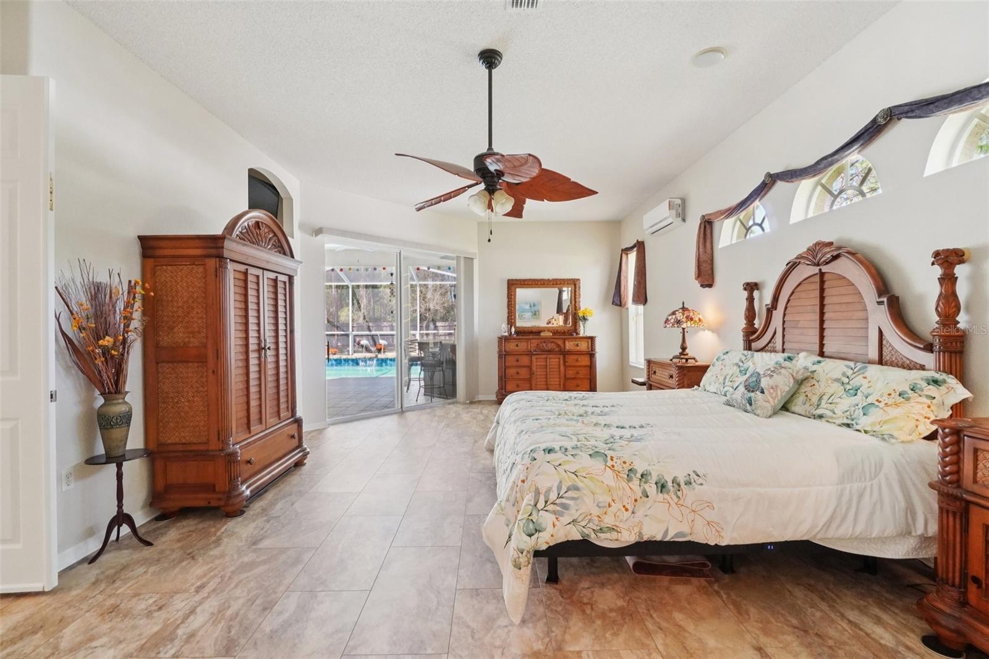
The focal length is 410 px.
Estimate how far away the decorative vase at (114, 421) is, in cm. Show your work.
Opposite edges: (114, 393), (114, 458)
Actual size ≈ 36.3 cm
Size in the image = 458 - 393 = 65 px
Distance = focal length · actual size / size in the image = 410 · 36.3 / 65 = 229.0 cm
